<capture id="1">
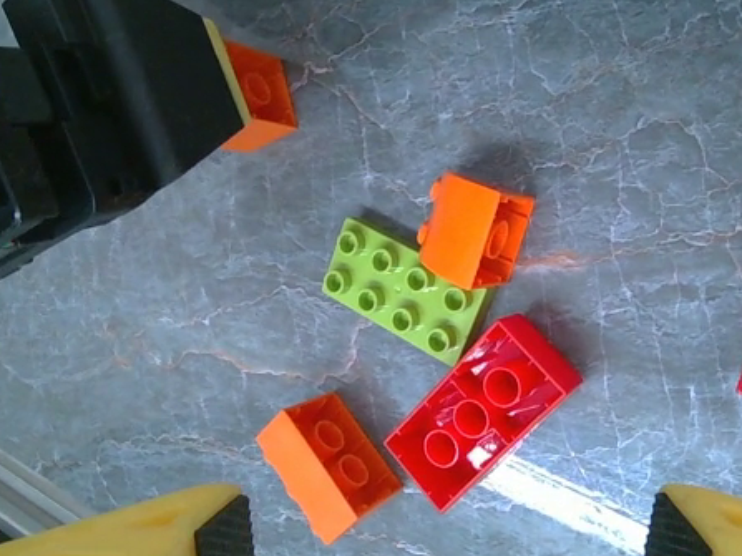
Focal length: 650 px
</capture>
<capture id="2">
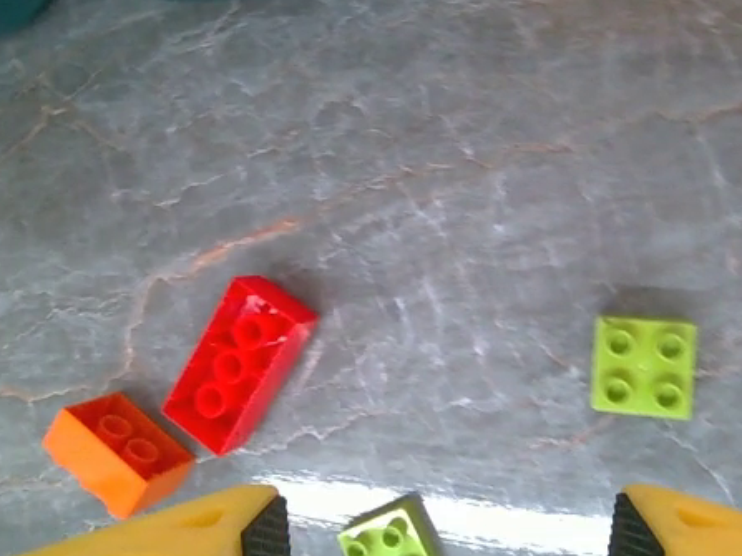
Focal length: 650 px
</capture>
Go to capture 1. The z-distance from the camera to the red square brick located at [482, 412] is 21.2 centimetres.
